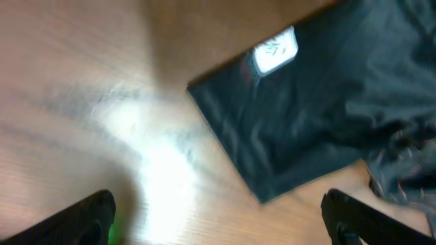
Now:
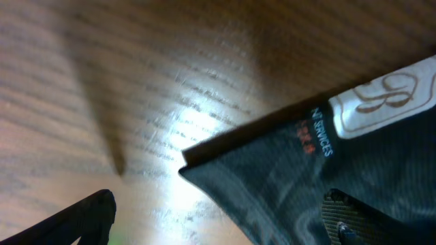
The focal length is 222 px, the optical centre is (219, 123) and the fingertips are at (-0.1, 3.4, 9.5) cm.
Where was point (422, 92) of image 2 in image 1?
[288, 46]
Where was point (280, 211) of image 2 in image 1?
[239, 124]
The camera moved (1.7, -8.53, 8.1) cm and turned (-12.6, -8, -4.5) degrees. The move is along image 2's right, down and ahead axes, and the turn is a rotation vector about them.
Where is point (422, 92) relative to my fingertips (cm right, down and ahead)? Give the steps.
Same point in image 1: (288, 46)
Lens distortion: small
Corrected for the turn = (288, 46) rotated by (12.6, 8, 4.5) degrees = (343, -13)
Parallax in y = -13 - 92 = -105 px
Pixels from centre = -13 - 123 = -136 px
Depth = (focal length * move down - pixels from centre * move ahead) / parallax = (222 * (-8.53) - (-136) * 8.1) / (-105) = (-1893.66 - (-1101.6)) / (-105) = -792.06 / (-105) = 7.5 cm
Right of the camera = (x - centre x) * depth / focal length = (422 - 219) * 7.5 / 222 = 6.9 cm
Down from the camera = (y - centre y) * depth / focal length = (92 - 123) * 7.5 / 222 = -1.0 cm
Offset = (right, down, depth) - fingertips = (6.9, -1.0, 7.5) - (-0.1, 3.4, 9.5) = (7.0, -4.4, -2.0) cm
If I closed now, would that point be between the fingertips? no
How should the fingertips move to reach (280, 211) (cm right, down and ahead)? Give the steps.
Same point in image 1: (239, 124)
Lens distortion: small
Corrected for the turn = (239, 124) rotated by (12.6, 8, 4.5) degrees = (274, 77)
Parallax in y = 77 - 211 = -134 px
Pixels from centre = 77 - 123 = -46 px
Depth = (focal length * move down - pixels from centre * move ahead) / parallax = (222 * (-8.53) - (-46) * 8.1) / (-134) = (-1893.66 - (-372.6)) / (-134) = -1521.06 / (-134) = 11.4 cm
Right of the camera = (x - centre x) * depth / focal length = (280 - 219) * 11.4 / 222 = 3.1 cm
Down from the camera = (y - centre y) * depth / focal length = (211 - 123) * 11.4 / 222 = 4.5 cm
Offset = (right, down, depth) - fingertips = (3.1, 4.5, 11.4) - (-0.1, 3.4, 9.5) = (3.2, 1.1, 1.9) cm
If I closed now, would that point be between the fingertips? maybe
